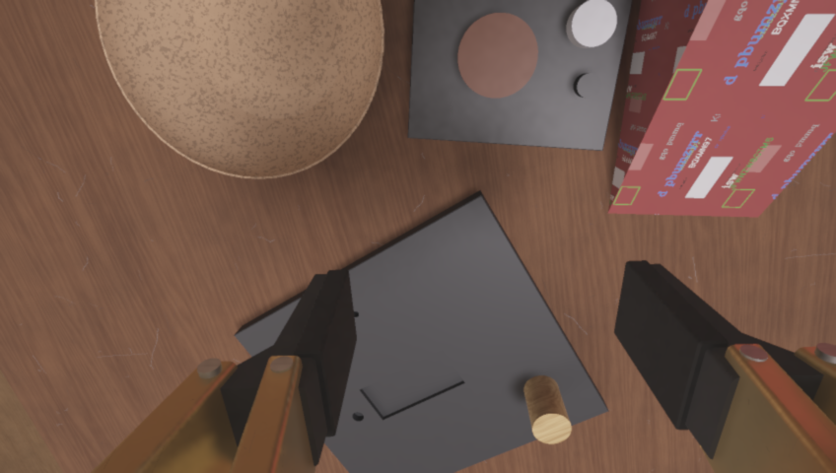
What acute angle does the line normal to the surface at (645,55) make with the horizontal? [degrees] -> 0
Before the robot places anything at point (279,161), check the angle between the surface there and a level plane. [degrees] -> 57
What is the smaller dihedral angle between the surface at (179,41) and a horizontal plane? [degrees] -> 34
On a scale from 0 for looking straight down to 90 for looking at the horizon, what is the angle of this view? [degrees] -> 20
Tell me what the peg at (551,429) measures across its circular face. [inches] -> 1
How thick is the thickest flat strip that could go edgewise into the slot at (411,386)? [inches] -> 1
